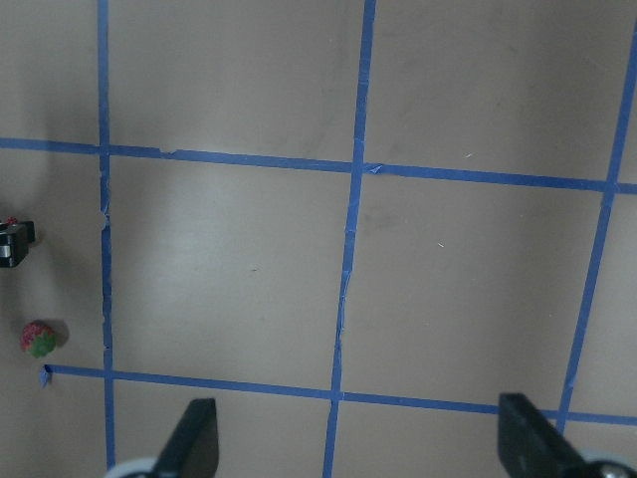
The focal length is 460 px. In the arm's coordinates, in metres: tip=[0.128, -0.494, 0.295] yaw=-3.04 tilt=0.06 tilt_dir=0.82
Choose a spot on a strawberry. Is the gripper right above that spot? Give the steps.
Strawberry: at (38, 336)
Where the gripper would land: (348, 255)
Gap right in the picture ≈ -0.315 m
Gap up in the picture ≈ -0.074 m
Picture right, in the arm's axes = (cos(yaw), sin(yaw)) = (cos(-3.04), sin(-3.04)) = (-0.995, -0.101)
Picture up, in the arm's axes = (-sin(yaw), cos(yaw)) = (0.101, -0.995)
Move = gap right * picture right + gap up * picture up = -0.315 * (-0.995, -0.101) + (-0.074) * (0.101, -0.995) = (0.306, 0.105) m
New position = tip + move = (0.128, -0.494) + (0.306, 0.105) = (0.434, -0.389) m
Length of the move = sqrt(0.306^2 + 0.105^2) = 0.324 m
Lined up (within 0.02 m)? 0.324 >= 0.02, so no
